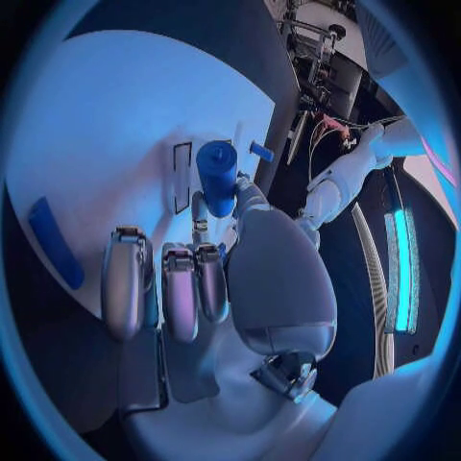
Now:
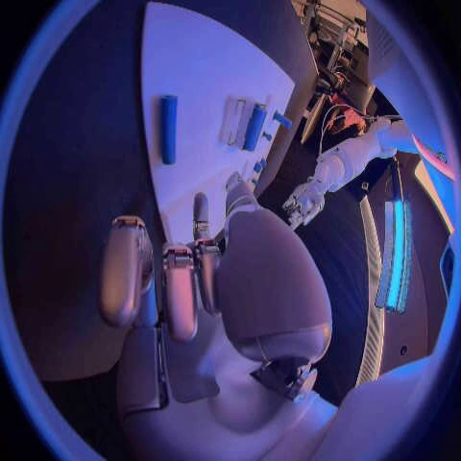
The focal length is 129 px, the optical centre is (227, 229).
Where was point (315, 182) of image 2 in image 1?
[307, 217]
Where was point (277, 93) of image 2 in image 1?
[251, 119]
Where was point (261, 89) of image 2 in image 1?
[224, 118]
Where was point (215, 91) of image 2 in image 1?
[129, 147]
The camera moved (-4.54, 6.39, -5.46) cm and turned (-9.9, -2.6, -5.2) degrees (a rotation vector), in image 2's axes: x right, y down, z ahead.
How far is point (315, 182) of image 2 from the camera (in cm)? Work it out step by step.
Same point in image 1: (307, 217)
Lens distortion: too large to triangulate
Depth by eye ≈ 36.3 cm
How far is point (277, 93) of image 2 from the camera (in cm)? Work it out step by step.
Same point in image 1: (251, 119)
Lens distortion: too large to triangulate
Depth by eye ≈ 20.6 cm
